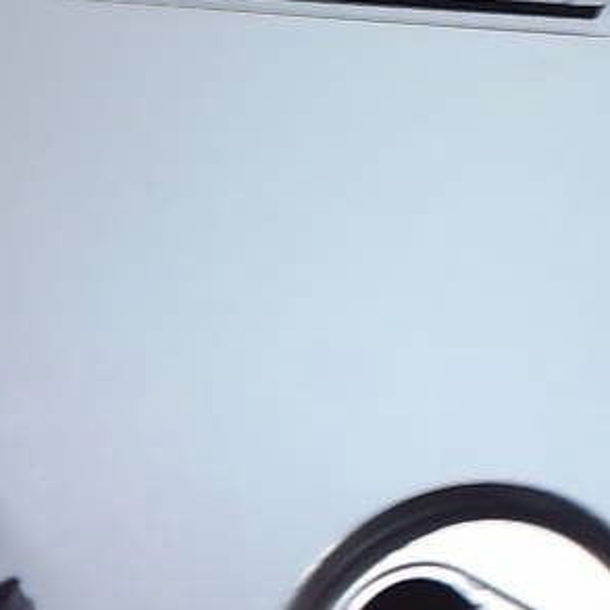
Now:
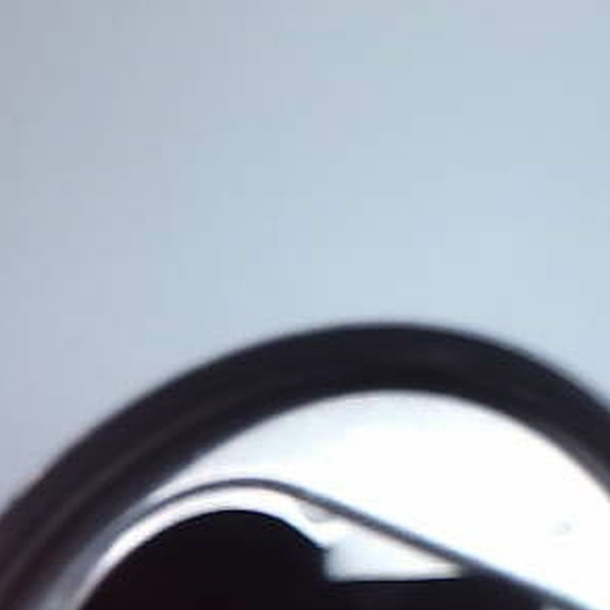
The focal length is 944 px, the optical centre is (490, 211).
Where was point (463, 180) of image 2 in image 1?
[540, 300]
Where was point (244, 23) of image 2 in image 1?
[364, 138]
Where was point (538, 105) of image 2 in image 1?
[606, 240]
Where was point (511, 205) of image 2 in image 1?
[578, 326]
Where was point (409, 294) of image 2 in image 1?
[492, 394]
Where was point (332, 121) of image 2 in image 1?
[434, 236]
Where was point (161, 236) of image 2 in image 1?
[292, 321]
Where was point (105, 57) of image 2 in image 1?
[246, 156]
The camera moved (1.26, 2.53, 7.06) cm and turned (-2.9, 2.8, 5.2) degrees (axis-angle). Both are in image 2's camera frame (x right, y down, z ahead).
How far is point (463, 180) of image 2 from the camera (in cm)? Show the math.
Same point in image 1: (540, 300)
Lens distortion: small
Corrected for the turn = (540, 300) rotated by (2.9, -2.8, -5.2) degrees = (499, 249)
Parallax in y = 249 - 180 = 69 px
Pixels from centre = 249 - 211 = 38 px
Depth = (focal length · move down - pixels from centre · move ahead) / parallax = (944 · 2.53 - 38 · 7.06) / 69 = (2388.32 - 268.28) / 69 = 2120.04 / 69 = 30.7 cm
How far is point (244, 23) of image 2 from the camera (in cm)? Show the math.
Same point in image 1: (364, 138)
Lens distortion: small
Corrected for the turn = (364, 138) rotated by (2.9, -2.8, -5.2) degrees = (308, 103)
Parallax in y = 103 - 23 = 80 px
Pixels from centre = 103 - 211 = -108 px
Depth = (focal length · move down - pixels from centre · move ahead) / parallax = (944 · 2.53 - (-108) · 7.06) / 80 = (2388.32 - (-762.48)) / 80 = 3150.8 / 80 = 39.4 cm
